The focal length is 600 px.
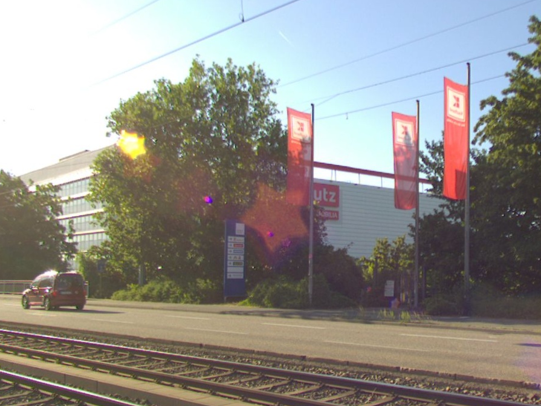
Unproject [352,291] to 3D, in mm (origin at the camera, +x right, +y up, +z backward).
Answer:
(5155, -5368, -37092)

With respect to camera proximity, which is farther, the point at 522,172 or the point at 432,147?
the point at 432,147

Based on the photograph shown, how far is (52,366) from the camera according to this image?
1181 cm

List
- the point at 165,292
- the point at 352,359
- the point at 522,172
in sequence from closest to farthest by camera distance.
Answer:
1. the point at 352,359
2. the point at 522,172
3. the point at 165,292

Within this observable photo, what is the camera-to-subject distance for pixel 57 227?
245 feet

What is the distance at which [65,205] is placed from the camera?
76.4 m

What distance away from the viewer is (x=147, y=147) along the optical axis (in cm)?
3434

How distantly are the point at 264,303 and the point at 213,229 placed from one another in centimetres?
1230

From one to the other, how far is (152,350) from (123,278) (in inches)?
1240

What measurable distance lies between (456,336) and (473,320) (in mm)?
4783

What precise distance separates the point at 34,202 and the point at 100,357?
207ft

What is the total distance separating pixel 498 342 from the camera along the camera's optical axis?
1518 cm

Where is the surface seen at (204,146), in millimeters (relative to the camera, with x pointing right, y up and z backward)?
(-3701, 3115, -35698)

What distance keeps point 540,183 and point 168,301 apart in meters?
22.6

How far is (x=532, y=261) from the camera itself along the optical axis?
24846 mm

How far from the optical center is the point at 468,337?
56.7 feet

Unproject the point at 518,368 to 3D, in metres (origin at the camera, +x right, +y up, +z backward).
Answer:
(4.44, -2.86, -10.23)

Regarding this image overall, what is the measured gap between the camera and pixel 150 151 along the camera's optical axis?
34.5 m

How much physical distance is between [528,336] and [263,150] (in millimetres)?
22015

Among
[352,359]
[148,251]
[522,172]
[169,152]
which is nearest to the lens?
[352,359]

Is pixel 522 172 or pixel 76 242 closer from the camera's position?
pixel 522 172

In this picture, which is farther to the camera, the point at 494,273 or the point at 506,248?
the point at 494,273

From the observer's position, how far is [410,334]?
18.5m
